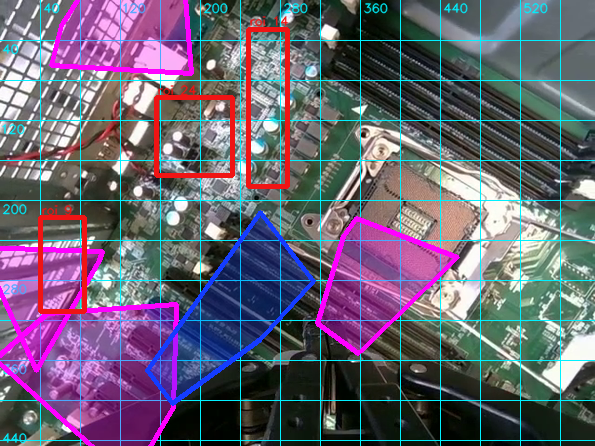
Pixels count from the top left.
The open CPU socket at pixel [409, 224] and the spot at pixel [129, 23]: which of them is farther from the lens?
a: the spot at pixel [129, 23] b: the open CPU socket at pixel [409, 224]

b

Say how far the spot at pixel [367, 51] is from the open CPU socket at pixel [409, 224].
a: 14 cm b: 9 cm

b

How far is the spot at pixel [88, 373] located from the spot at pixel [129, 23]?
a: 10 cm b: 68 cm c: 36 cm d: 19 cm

d

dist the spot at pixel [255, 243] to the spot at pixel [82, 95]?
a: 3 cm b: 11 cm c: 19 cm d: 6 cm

b

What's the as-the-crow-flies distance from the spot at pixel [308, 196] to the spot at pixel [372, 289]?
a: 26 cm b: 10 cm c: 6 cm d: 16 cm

c

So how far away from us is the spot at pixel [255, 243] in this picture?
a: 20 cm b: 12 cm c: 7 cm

a

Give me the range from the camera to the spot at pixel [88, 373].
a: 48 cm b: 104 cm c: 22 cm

c

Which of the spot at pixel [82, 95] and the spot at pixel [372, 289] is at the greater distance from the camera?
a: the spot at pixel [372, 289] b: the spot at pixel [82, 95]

a

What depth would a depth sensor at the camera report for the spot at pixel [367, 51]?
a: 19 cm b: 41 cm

a

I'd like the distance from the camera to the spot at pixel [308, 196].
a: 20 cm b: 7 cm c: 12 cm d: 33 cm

a

